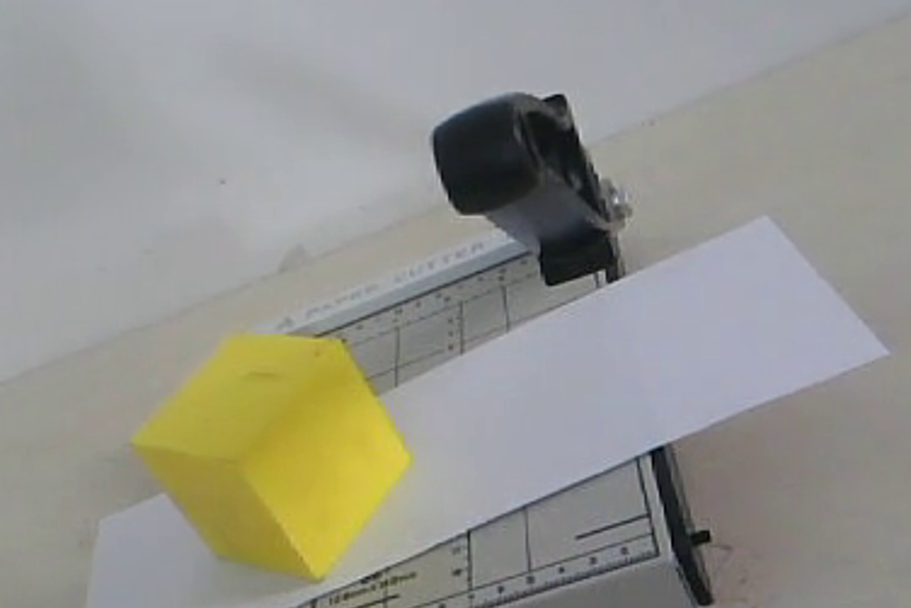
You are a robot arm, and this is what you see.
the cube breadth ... 83 mm.
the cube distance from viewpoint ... 393 mm.
